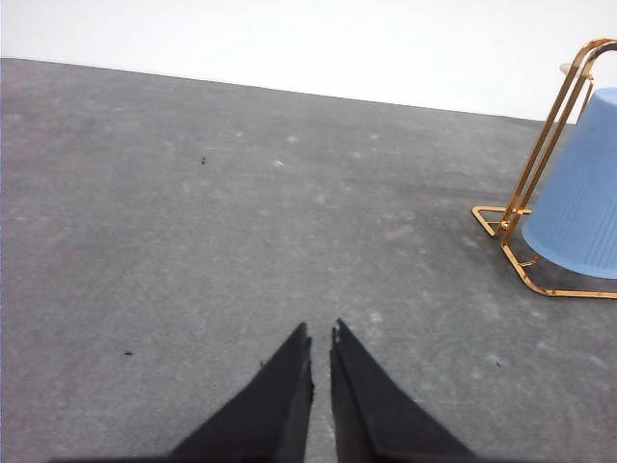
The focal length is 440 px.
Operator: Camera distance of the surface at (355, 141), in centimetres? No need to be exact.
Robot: About 56 cm.
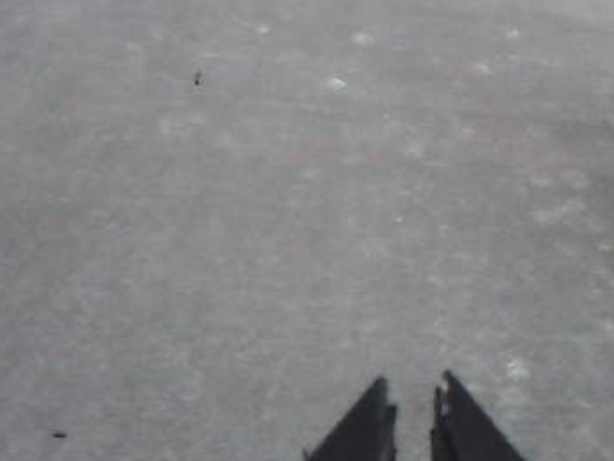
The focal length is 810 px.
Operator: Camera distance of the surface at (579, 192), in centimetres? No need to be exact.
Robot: About 40 cm.
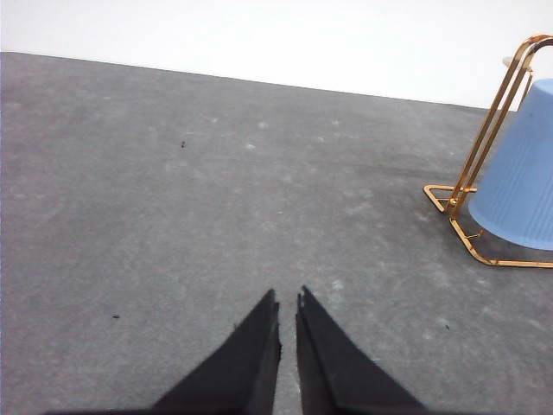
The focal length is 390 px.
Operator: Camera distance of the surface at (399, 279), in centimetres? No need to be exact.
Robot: About 31 cm.
